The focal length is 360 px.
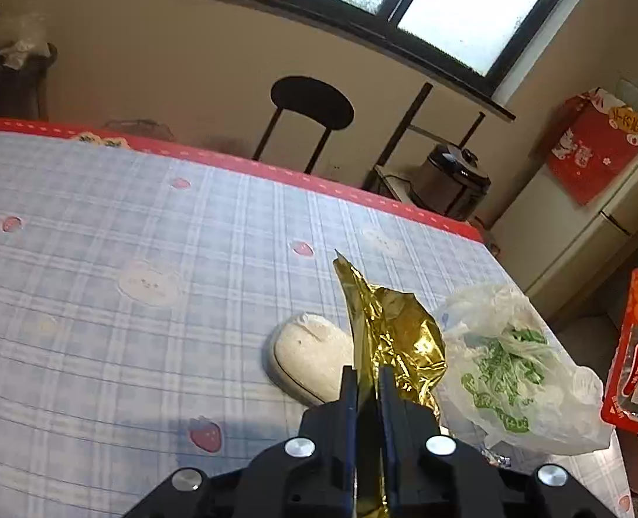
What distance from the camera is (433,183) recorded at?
51.39 inches

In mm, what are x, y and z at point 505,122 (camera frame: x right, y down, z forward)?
(894, -699, 1521)

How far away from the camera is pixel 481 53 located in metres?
1.39

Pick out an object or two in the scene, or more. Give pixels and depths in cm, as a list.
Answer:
- table [72,241]: 31.0 cm
- gold foil wrapper [400,341]: 12.8 cm

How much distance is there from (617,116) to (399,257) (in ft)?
5.18

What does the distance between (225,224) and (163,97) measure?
0.95m

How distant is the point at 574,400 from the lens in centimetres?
31.2

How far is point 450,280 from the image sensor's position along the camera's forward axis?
52.2cm

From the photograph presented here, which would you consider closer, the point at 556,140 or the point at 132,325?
the point at 132,325

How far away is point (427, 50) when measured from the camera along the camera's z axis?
1311 millimetres

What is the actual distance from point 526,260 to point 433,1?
132.9cm

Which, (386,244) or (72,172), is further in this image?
(386,244)

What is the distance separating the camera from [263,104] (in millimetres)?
1226

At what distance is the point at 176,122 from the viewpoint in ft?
3.84

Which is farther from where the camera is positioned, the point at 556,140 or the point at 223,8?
the point at 556,140

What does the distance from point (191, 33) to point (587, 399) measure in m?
1.32

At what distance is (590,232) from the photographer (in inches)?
51.26

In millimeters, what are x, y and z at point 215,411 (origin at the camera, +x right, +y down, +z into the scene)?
(-84, 117, 258)
